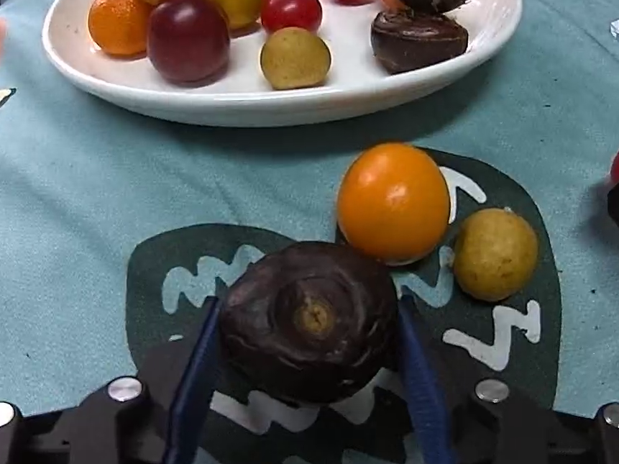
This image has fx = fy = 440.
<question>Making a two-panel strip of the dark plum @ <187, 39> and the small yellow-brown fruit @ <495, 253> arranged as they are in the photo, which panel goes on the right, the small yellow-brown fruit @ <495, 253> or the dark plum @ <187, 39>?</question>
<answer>the small yellow-brown fruit</answer>
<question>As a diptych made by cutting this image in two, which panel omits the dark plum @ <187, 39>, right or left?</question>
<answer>right</answer>
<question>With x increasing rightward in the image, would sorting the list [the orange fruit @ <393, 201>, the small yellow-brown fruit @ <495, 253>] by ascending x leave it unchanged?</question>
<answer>yes</answer>
